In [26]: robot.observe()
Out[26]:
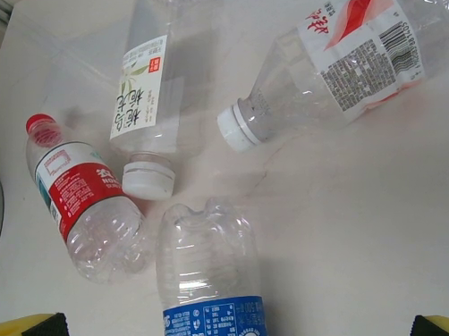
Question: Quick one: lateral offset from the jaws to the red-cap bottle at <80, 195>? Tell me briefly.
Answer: Probably 12.5 centimeters to the left.

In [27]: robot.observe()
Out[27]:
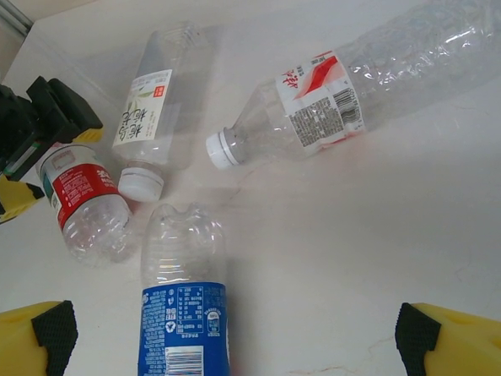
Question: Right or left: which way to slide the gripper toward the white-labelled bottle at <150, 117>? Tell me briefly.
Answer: Left, I think.

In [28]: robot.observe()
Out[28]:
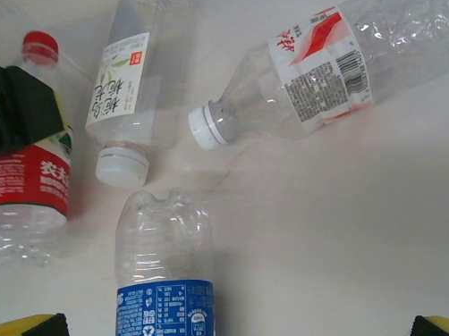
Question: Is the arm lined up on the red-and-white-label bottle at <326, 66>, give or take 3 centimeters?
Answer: no

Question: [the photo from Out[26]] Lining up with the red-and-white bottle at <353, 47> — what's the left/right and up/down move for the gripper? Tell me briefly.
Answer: Shift it 5.8 centimeters to the right and 6.5 centimeters up.

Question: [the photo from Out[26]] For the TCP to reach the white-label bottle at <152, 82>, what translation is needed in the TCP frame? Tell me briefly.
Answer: 6.8 centimeters to the left, 3.7 centimeters up and 21.8 centimeters forward to get there.

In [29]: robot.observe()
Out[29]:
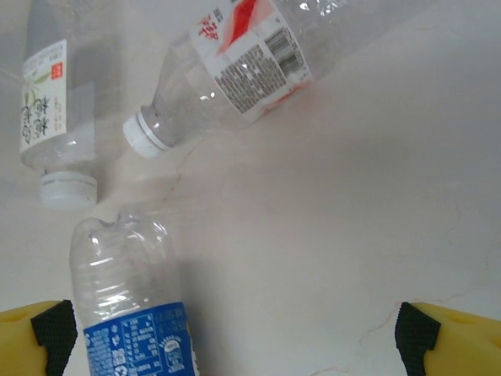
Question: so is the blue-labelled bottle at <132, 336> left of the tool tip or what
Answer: yes

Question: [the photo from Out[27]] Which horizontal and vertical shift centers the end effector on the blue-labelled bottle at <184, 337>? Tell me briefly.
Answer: 3.2 centimeters to the left and 9.8 centimeters down, then it's aligned.

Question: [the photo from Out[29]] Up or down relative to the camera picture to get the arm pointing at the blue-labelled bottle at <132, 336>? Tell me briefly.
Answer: Head down to aim at the blue-labelled bottle at <132, 336>.

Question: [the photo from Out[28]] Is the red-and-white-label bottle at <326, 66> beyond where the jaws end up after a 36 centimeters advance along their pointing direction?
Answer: no

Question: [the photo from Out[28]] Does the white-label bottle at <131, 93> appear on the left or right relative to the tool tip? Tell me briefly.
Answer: Left!

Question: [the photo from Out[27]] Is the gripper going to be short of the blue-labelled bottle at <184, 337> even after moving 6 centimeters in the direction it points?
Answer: yes

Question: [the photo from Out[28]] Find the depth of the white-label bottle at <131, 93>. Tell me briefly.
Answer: Approximately 27.9 centimeters.

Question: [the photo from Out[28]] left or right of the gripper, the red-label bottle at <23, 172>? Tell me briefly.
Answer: I'm going with left.

